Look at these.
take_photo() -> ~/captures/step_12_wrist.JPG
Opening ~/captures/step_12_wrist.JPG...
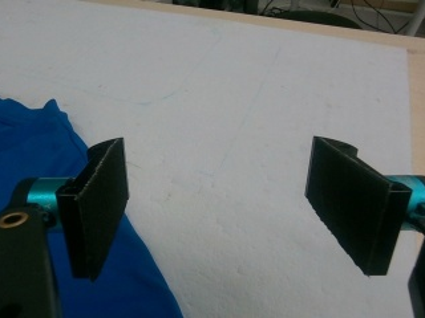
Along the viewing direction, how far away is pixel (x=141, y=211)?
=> approx. 0.181 metres
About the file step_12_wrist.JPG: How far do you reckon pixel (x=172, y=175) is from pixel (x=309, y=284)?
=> approx. 0.106 metres
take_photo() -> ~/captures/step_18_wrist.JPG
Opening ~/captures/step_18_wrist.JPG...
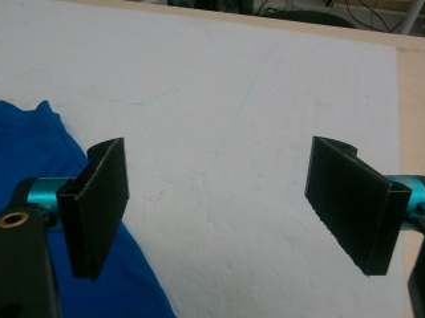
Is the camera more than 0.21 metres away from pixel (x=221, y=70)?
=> yes
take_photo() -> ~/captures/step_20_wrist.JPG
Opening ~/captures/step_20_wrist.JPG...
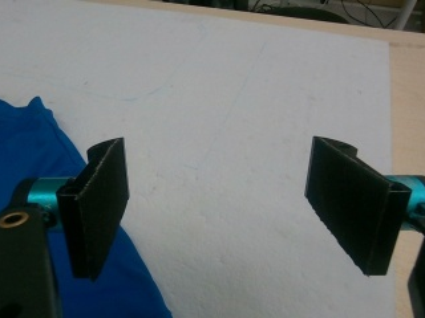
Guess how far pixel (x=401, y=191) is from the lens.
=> approx. 0.074 metres
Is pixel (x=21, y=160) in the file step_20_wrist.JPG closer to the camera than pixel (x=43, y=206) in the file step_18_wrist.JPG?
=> no
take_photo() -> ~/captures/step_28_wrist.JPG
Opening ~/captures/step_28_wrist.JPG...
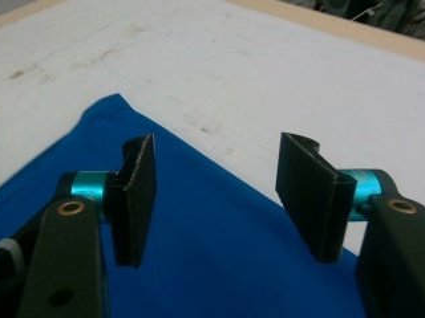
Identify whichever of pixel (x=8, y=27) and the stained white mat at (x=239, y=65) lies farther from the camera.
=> pixel (x=8, y=27)
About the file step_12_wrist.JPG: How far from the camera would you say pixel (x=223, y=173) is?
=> approx. 0.204 metres
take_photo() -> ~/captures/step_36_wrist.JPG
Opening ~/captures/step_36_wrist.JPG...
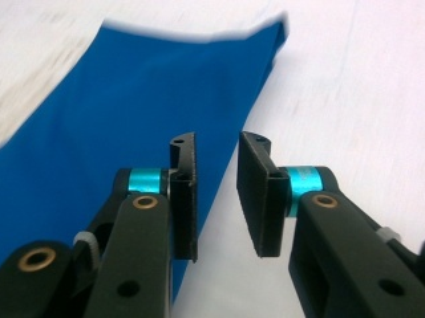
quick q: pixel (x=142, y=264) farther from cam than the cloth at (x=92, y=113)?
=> no
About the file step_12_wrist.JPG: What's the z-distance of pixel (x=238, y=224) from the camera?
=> approx. 0.177 metres
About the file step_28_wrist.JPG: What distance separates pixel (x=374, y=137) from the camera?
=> approx. 0.243 metres
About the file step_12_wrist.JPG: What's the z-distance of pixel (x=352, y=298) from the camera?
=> approx. 0.149 metres
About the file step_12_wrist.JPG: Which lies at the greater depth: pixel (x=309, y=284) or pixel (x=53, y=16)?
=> pixel (x=53, y=16)
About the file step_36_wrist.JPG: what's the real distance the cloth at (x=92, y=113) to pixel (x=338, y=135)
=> approx. 0.168 metres
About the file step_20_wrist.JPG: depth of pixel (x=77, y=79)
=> approx. 0.281 metres
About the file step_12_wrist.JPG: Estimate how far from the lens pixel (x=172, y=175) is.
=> approx. 0.202 metres
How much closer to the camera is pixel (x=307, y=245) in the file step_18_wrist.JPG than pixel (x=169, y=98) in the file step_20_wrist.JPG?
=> 0.091 metres
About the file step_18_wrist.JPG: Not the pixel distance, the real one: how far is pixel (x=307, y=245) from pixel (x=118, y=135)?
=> approx. 0.160 metres
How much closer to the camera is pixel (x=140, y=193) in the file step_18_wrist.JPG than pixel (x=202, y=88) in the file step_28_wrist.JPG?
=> 0.098 metres
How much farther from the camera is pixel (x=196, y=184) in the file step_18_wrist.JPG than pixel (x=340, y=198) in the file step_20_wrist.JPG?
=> 0.107 metres
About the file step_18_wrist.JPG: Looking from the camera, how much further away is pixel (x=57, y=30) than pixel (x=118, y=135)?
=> approx. 0.145 metres
